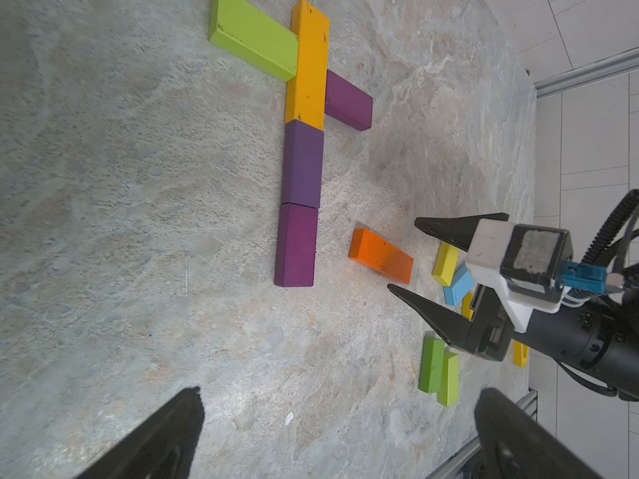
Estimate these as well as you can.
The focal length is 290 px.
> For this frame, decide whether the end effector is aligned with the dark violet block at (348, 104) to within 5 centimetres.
No.
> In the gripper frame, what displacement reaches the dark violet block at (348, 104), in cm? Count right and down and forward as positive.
0.6, -6.9, 21.4
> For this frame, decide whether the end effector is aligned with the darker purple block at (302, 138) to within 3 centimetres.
No.
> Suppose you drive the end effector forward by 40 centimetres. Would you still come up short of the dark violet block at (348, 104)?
No.
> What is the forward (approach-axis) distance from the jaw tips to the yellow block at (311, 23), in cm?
21.1
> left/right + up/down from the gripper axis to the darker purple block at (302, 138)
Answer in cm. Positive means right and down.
-3.0, -5.0
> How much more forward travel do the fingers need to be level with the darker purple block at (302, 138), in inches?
6.6
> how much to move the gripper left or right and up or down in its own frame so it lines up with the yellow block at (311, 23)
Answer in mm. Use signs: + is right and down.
-24, -125
